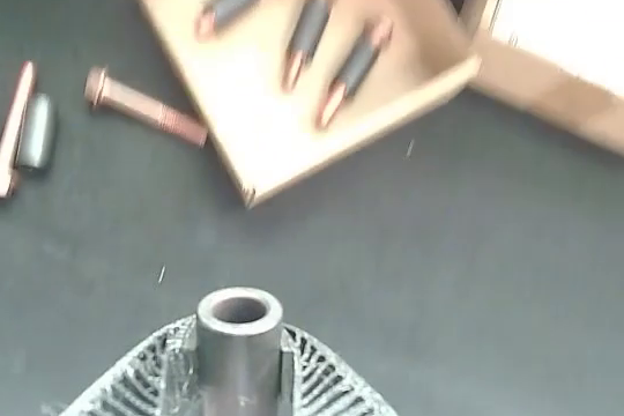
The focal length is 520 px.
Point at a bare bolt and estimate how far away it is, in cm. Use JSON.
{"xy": [145, 106], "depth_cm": 31.5}
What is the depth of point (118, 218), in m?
0.32
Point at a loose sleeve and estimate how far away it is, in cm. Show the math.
Location: (36, 131)
Edge pixels: (31, 169), (46, 95)
Size in pixels = sqrt((46 - 31)**2 + (169 - 95)**2) = 76 px
True size ~ 4.3 cm
Distance from the camera = focal length * true size / size in pixels = 520 * 4.3 / 76 = 29.4 cm
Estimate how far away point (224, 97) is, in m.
0.32
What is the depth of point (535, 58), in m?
0.31
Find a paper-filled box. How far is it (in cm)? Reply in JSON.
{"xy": [566, 44], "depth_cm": 32.0}
